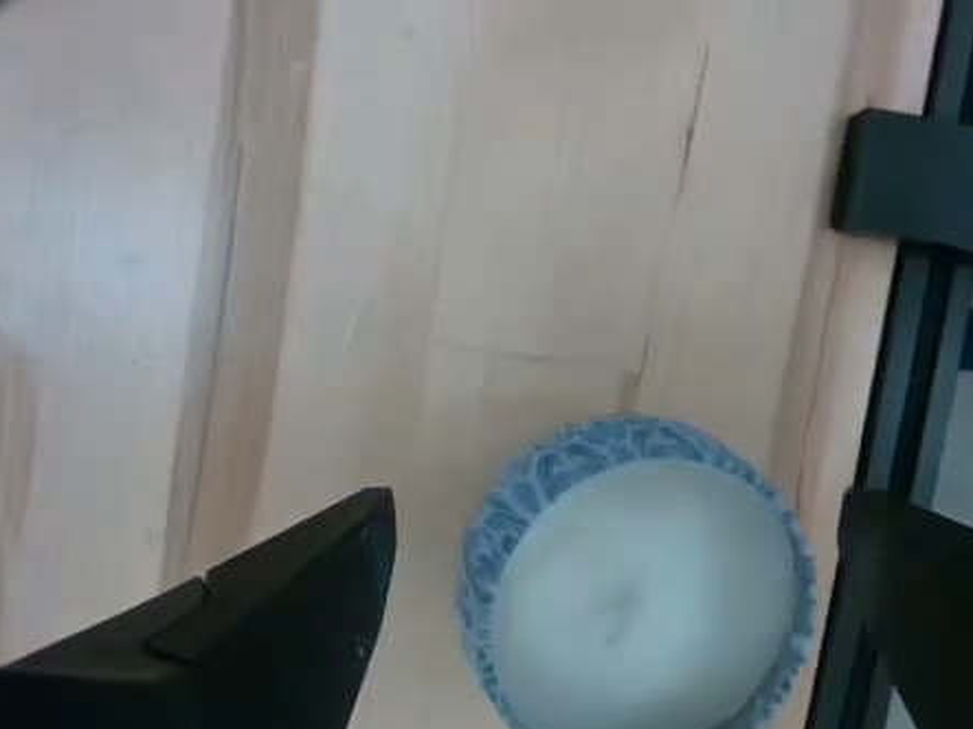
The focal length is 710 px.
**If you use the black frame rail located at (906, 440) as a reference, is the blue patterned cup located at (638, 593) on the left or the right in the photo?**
left

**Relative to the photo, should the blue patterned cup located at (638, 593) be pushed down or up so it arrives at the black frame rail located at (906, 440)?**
up

